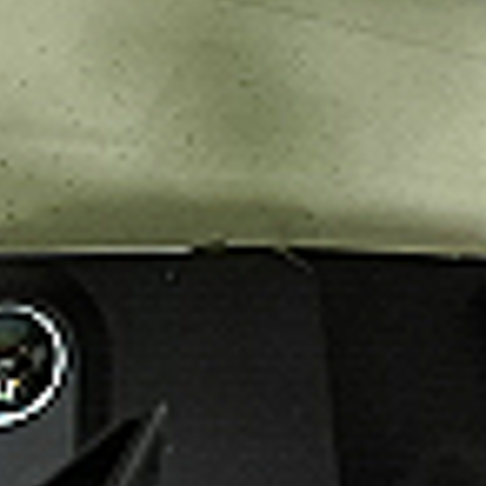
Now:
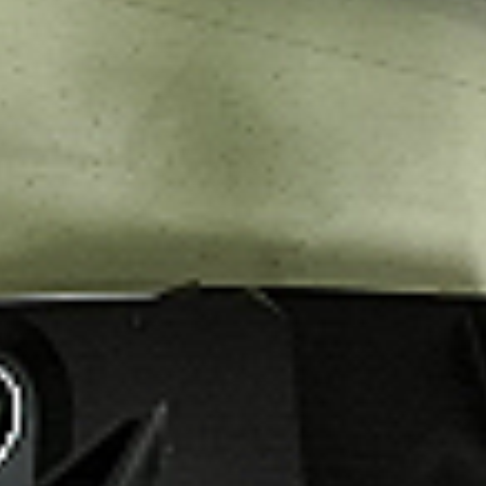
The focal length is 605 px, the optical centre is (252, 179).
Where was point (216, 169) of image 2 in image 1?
[236, 144]
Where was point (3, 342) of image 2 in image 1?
[42, 291]
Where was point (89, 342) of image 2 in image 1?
[124, 296]
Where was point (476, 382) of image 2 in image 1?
out of view
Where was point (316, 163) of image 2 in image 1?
[335, 138]
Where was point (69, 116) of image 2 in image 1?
[91, 92]
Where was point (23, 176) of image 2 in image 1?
[47, 151]
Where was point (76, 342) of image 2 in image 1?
[111, 296]
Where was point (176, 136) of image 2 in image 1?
[196, 112]
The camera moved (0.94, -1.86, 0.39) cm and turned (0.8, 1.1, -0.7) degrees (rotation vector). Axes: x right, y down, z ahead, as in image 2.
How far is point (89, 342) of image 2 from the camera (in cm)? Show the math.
Same point in image 1: (124, 296)
Lens distortion: small
With the camera's turn undone = (124, 296) rotated by (-0.8, -1.1, 0.7) degrees = (110, 304)
Parallax in y = 304 - 342 = -38 px
Pixels from centre = 304 - 179 = 125 px
Depth = (focal length × move down - pixels from centre × move ahead) / parallax = (605 × (-1.86) - 125 × 0.39) / (-38) = (-1125.3 - 48.75) / (-38) = -1174.05 / (-38) = 30.9 cm
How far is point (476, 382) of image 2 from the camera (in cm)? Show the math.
Same point in image 1: out of view, so can't triangulate
Depth by eye ≈ 44.0 cm
